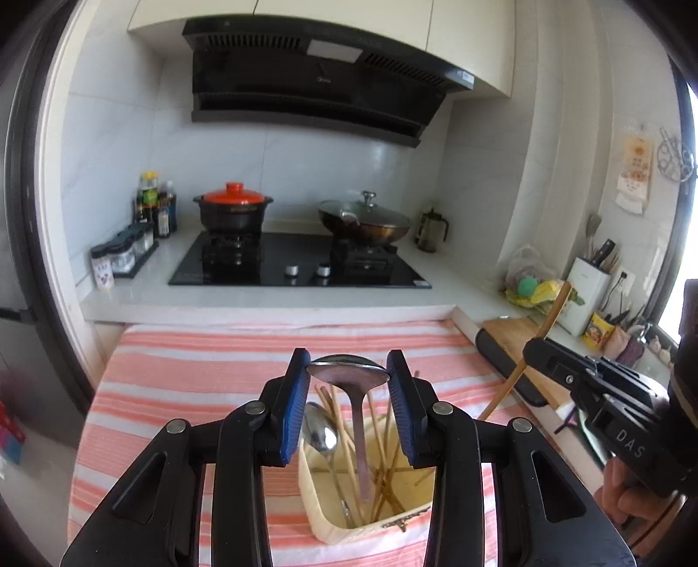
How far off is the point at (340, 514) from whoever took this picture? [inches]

10.2

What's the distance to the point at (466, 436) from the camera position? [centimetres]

6.3

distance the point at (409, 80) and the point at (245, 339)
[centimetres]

96.3

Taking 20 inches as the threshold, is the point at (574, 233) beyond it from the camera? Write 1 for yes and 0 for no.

1

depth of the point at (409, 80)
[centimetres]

71.8

